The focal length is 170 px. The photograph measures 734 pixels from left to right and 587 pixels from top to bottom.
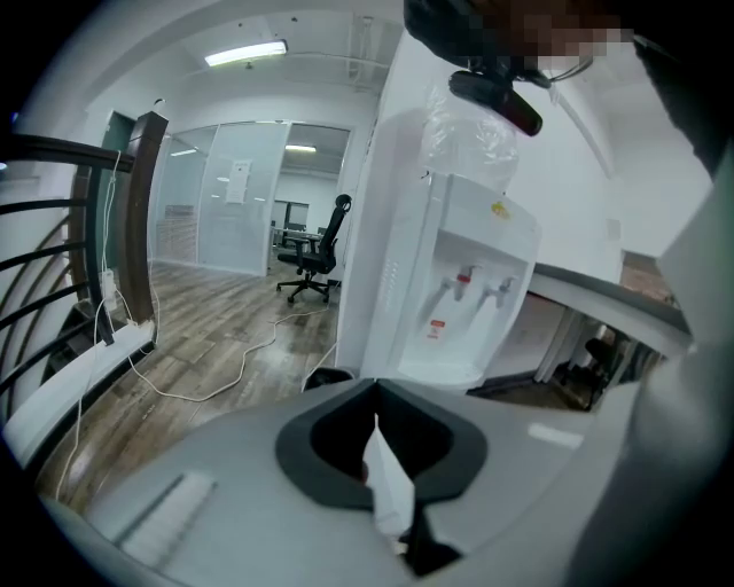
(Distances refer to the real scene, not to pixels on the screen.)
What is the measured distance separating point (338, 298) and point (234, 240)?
1.895 m

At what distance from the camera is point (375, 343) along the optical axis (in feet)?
1.592

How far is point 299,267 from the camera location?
168.7 cm

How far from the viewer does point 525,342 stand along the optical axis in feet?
2.753

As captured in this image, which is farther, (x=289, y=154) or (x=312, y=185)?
(x=312, y=185)

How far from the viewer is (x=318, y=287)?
6.728 ft

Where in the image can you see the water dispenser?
(465,288)

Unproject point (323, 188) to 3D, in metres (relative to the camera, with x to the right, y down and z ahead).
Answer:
(-1.192, -2.710, 3.998)

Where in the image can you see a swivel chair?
[312,247]

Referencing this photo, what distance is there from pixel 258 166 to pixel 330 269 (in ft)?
6.541

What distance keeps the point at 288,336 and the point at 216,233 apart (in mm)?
2408

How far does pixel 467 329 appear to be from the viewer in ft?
1.199

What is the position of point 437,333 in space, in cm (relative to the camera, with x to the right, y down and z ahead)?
(14.8, 8.8, 35.9)

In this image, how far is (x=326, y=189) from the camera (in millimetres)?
4015

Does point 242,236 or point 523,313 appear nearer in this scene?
point 523,313

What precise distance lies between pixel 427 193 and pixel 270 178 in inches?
108.89

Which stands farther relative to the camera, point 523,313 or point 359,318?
point 523,313

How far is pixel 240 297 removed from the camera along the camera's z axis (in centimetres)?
150.5

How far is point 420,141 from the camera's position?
449mm
